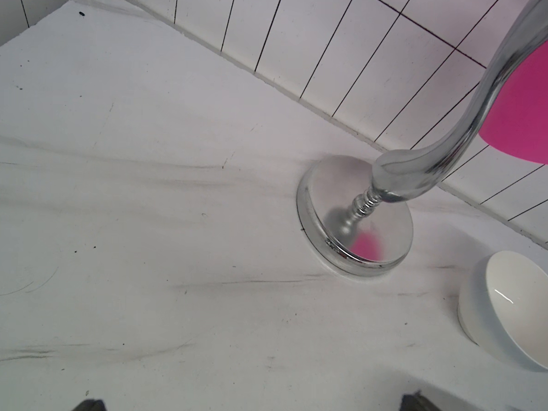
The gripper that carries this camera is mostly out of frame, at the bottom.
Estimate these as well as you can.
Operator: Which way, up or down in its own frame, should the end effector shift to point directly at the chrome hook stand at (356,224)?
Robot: down
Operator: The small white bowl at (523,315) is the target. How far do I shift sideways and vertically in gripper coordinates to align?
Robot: right 13.0 in / down 6.0 in
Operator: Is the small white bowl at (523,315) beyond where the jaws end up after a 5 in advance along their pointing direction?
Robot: yes
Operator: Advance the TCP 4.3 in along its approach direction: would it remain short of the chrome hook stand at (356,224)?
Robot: yes
